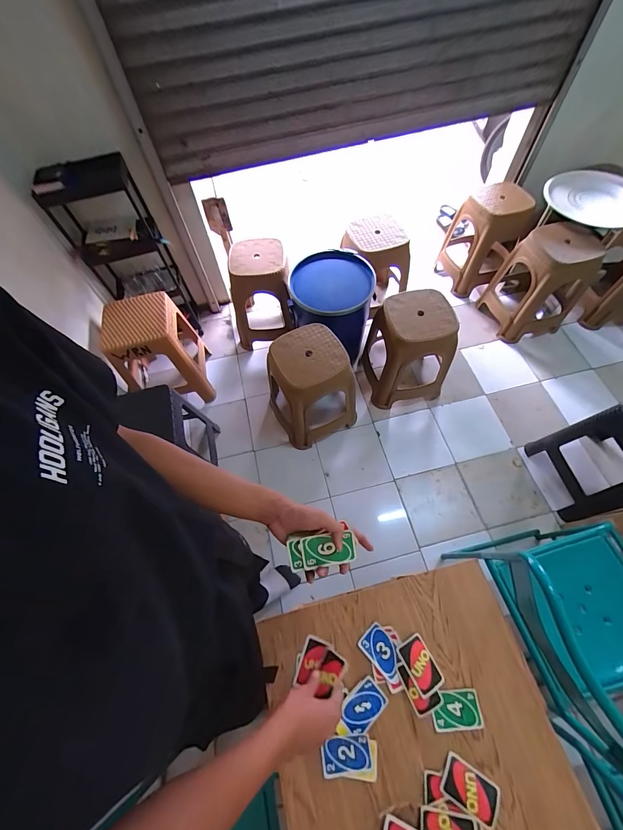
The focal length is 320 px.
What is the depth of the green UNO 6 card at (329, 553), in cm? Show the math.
Opposite edges: (298, 547), (355, 538)
True size: about 9.1 cm
Size in pixels = sqrt((355 - 298)^2 + (547 - 538)^2) = 58 px
Depth = focal length * true size / size in pixels = 320 * 9.1 / 58 = 50.2 cm
